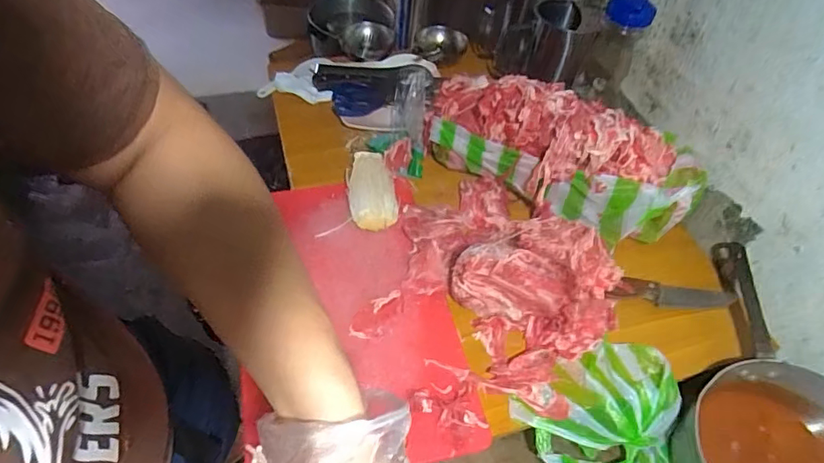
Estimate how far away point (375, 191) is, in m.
0.742
